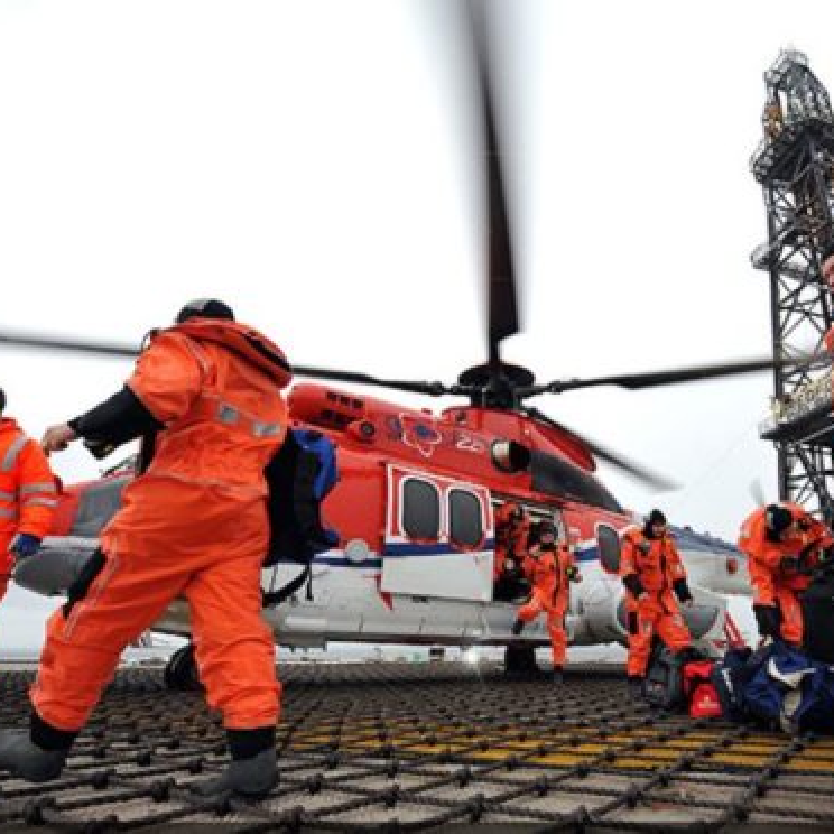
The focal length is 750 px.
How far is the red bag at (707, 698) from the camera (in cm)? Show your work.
Edges: (705, 682), (705, 718)
Real span ≈ 22.4 cm
Apparent span = 718 - 682 = 36 px
Depth = focal length * real span / apparent span = 750 * 22.4 / 36 = 466.7 cm
